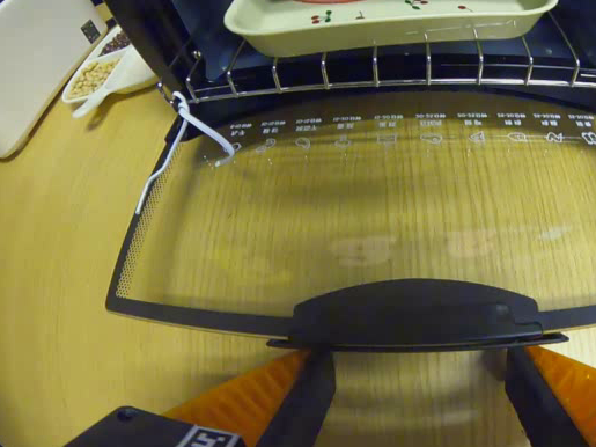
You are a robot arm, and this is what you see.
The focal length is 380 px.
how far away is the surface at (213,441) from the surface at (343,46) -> 0.165 m.
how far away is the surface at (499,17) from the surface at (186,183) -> 0.193 m.
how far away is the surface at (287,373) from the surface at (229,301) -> 0.063 m.
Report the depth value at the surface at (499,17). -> 0.115 m.
